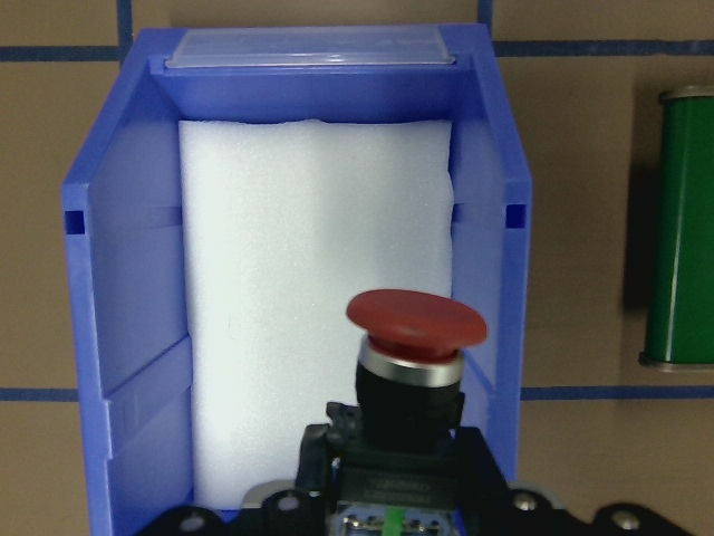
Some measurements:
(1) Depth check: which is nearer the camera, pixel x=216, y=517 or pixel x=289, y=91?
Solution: pixel x=216, y=517
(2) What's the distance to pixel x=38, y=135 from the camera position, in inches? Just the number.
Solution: 13.9
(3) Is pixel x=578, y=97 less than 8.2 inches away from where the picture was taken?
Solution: No
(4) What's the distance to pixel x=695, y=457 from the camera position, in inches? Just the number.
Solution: 15.2
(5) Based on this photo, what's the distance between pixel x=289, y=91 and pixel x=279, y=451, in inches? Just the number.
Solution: 9.2
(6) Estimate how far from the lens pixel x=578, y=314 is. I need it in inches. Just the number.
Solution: 14.6
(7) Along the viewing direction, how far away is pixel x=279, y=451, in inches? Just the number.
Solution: 13.8
